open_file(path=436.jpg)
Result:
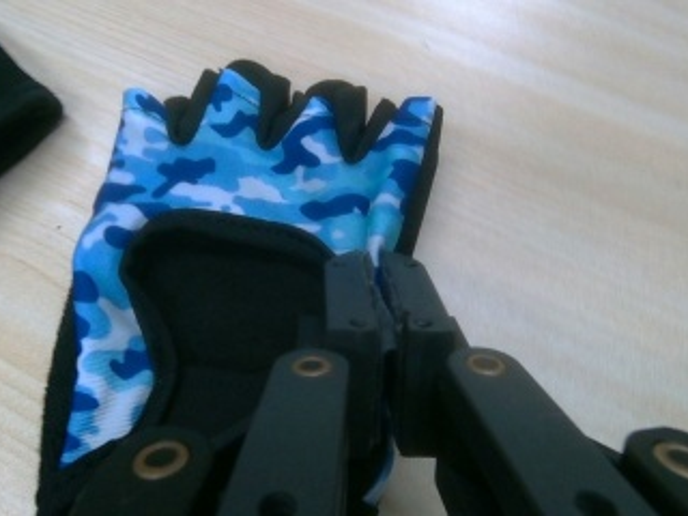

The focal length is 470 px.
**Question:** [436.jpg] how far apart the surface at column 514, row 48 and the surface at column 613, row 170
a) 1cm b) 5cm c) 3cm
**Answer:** b

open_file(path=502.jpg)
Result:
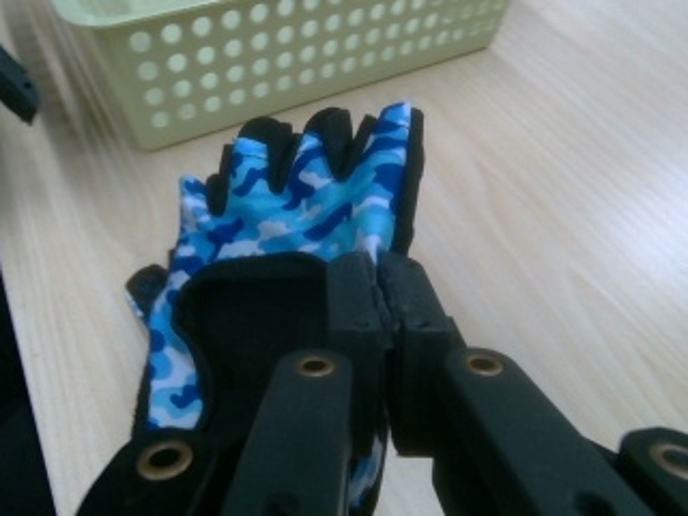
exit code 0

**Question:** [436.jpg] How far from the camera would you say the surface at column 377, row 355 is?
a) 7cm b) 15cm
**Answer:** a

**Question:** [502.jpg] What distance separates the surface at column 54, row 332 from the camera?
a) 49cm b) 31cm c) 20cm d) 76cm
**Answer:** c

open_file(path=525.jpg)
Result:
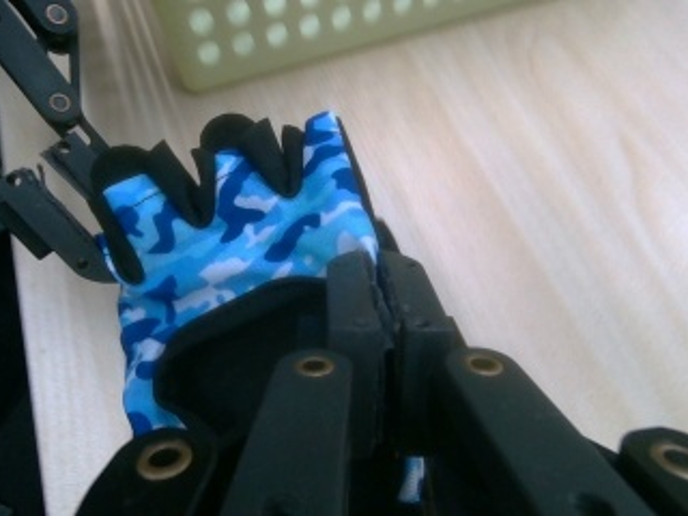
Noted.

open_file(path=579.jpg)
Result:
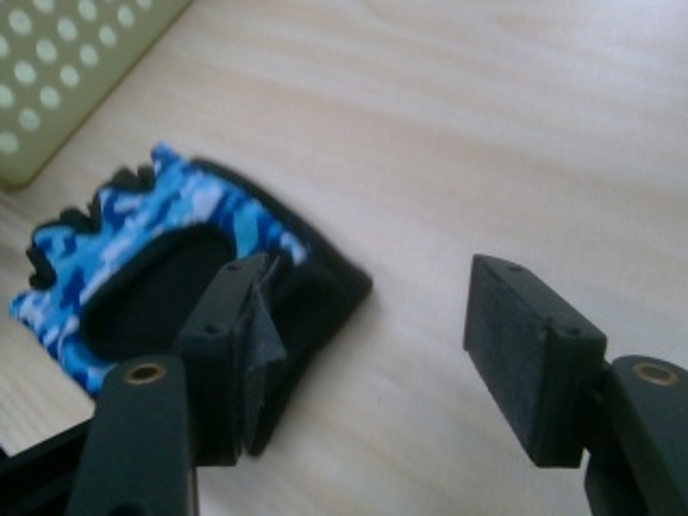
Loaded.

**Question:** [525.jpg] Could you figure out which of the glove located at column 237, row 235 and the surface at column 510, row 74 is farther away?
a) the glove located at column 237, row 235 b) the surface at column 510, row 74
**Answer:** b

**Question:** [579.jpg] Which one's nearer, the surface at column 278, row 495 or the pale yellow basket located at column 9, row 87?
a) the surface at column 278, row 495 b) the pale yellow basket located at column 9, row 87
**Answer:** a

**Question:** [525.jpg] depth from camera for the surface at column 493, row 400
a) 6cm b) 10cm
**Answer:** a

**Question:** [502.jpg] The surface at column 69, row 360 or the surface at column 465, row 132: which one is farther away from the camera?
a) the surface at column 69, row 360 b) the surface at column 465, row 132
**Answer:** b

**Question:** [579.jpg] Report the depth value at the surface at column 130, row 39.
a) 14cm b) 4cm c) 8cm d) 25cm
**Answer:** d

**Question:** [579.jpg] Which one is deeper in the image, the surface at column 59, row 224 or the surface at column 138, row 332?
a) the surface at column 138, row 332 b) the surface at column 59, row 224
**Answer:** b

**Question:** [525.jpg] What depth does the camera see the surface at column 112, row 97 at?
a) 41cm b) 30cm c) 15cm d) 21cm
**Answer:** d

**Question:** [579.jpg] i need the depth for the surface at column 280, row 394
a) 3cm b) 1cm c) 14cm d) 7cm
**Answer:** c

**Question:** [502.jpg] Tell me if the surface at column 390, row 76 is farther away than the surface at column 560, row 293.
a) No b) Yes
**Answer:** b

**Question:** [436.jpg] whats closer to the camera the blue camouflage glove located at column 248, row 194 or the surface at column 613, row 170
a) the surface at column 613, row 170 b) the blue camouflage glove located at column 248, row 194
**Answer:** b

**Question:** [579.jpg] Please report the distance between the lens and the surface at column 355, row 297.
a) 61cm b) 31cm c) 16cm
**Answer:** c

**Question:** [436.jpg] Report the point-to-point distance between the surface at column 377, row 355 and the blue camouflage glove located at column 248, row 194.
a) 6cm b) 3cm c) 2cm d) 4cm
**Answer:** a

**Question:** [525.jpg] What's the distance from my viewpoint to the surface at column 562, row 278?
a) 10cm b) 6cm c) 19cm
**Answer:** c

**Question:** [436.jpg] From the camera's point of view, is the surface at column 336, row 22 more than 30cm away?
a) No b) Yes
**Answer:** a

